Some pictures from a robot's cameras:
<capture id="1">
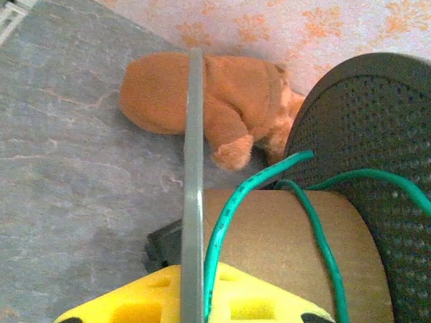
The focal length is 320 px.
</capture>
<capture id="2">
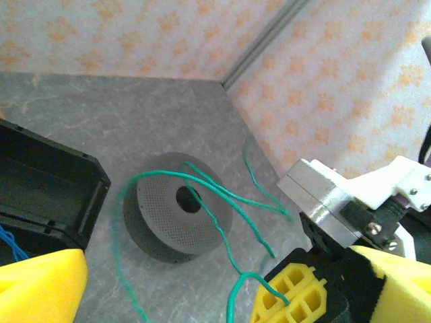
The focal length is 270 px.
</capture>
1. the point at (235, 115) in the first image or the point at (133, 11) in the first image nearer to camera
point at (235, 115) in the first image
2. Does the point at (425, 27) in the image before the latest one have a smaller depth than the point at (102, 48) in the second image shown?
Yep
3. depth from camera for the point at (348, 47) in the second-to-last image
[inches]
17.6
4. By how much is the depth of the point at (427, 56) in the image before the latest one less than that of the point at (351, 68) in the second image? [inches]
10.4
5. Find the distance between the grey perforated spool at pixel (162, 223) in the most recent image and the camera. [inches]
16.9
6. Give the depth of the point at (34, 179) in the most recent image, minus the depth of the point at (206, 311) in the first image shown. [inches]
13.5
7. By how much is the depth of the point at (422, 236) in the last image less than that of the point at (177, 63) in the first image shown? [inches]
8.4
